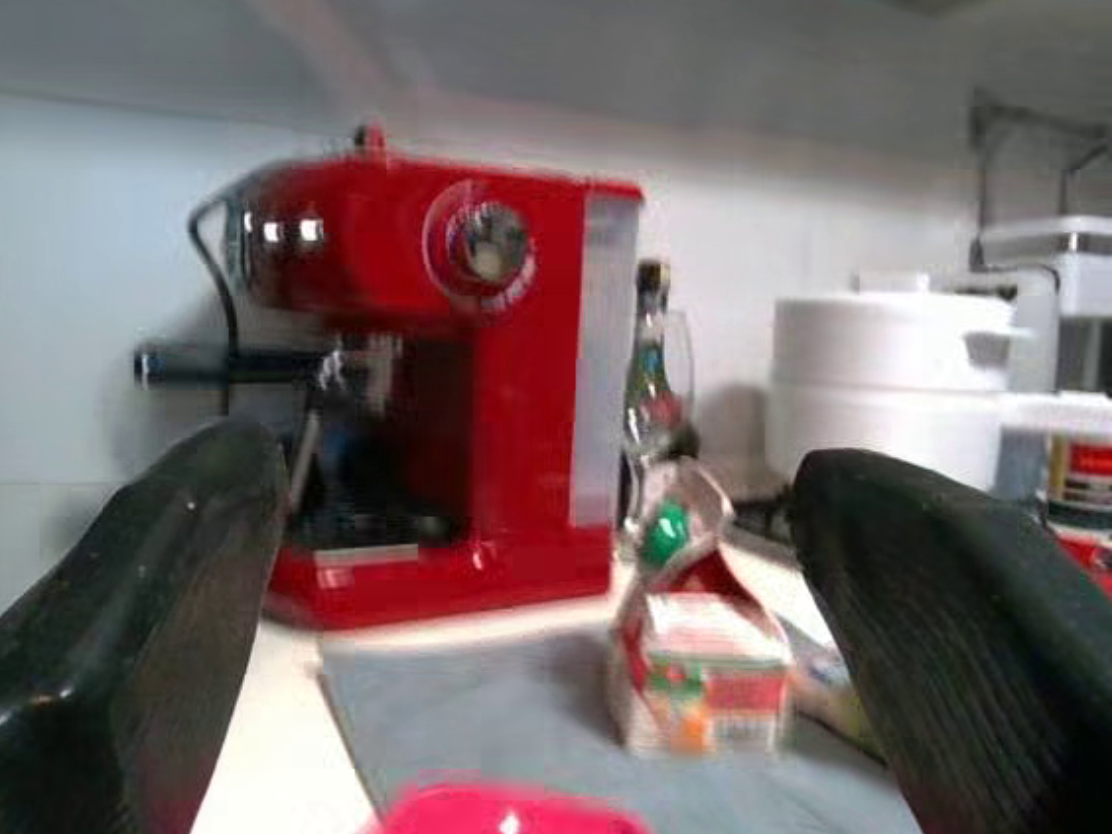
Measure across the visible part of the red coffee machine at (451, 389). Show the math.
Real size: about 27.2 cm
Opposite edges: (426, 160), (476, 611)
Size in the image = sqrt((476 - 426)^2 + (611 - 160)^2) = 454 px
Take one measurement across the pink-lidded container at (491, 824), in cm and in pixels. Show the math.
Real size: about 6.5 cm
Opposite edges: (383, 824), (641, 824)
Size in the image = 641 - 383 = 258 px
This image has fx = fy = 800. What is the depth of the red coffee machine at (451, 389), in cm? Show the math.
Distance from the camera = focal length * real size / size in the image = 800 * 27.2 / 454 = 47.9 cm
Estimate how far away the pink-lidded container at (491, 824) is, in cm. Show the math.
Distance from the camera = focal length * real size / size in the image = 800 * 6.5 / 258 = 20.2 cm
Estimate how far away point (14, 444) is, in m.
0.58
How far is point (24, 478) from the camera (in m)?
0.58
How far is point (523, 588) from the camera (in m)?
0.51
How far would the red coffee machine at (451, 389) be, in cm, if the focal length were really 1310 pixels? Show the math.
Distance from the camera = focal length * real size / size in the image = 1310 * 27.2 / 454 = 78.5 cm
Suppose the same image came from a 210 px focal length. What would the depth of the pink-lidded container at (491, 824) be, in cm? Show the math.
Distance from the camera = focal length * real size / size in the image = 210 * 6.5 / 258 = 5.3 cm
